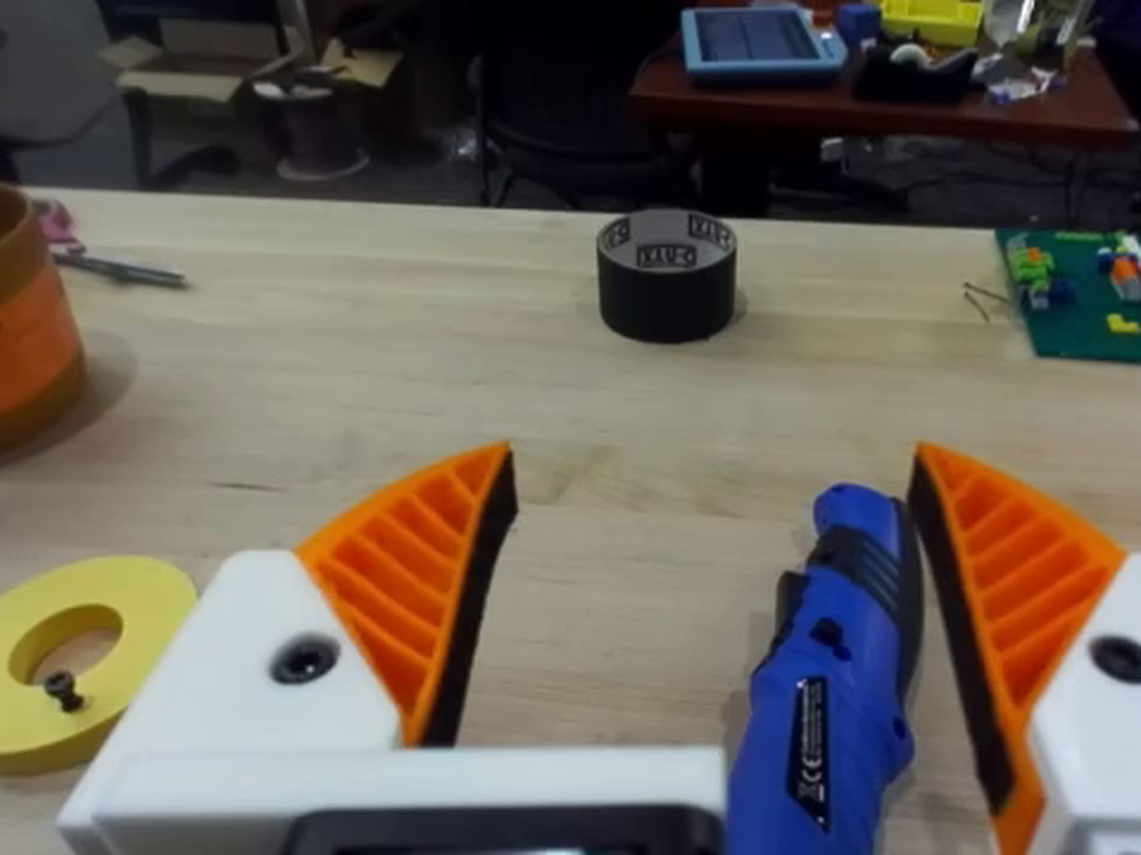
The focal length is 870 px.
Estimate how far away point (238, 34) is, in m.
3.060
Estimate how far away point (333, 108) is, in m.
2.935
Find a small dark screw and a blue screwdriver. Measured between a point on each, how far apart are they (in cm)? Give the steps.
Small dark screw: pixel (62, 692), depth ≈ 29.4 cm
Blue screwdriver: pixel (823, 654), depth ≈ 29.6 cm
Gap across the image ≈ 25.8 cm
Depth gap = 29.6 - 29.4 = 0.2 cm
Total distance = √(gap across the image² + depth gap²) = √(25.8² + 0.2²) = 25.8 cm
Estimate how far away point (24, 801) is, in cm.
29.1
